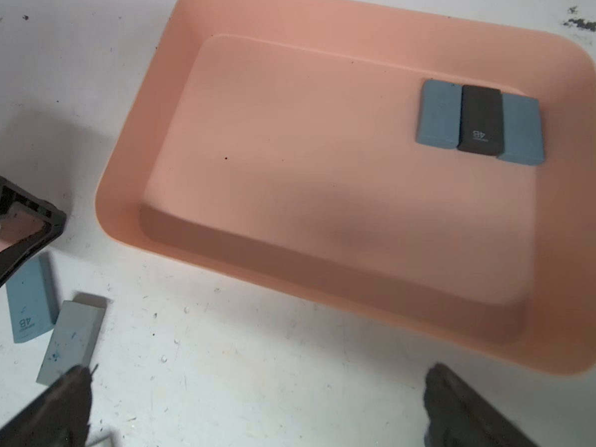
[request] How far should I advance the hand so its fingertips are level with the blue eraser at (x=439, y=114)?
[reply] 165 mm.
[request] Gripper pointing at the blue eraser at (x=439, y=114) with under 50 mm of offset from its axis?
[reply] No.
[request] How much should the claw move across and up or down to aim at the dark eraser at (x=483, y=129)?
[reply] Right 147 mm, up 23 mm.
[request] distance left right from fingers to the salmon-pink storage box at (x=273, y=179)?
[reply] Right 8 mm.
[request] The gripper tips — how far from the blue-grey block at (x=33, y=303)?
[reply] 182 mm.
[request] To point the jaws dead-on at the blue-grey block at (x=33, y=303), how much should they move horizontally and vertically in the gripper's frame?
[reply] Left 142 mm, down 64 mm.
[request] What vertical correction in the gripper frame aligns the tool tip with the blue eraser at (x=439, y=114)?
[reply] Up 30 mm.
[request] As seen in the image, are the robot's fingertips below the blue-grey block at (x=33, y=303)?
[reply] Yes.
